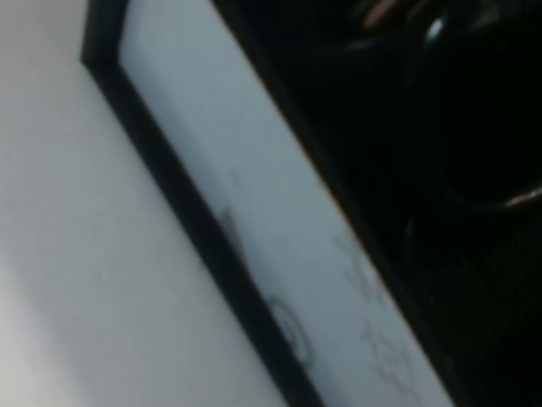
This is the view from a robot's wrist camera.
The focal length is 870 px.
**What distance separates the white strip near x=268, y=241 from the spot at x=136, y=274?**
1.9 cm

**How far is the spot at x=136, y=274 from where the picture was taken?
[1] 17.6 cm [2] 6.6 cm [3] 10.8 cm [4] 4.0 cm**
[3] 10.8 cm

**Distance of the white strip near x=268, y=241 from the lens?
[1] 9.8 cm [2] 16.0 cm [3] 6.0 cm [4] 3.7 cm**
[1] 9.8 cm

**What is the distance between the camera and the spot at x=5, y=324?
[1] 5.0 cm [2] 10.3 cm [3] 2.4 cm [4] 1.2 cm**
[2] 10.3 cm

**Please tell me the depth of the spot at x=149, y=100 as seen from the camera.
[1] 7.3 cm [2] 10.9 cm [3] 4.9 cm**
[2] 10.9 cm

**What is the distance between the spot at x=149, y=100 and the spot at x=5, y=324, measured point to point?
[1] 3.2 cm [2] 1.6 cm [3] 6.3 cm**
[1] 3.2 cm

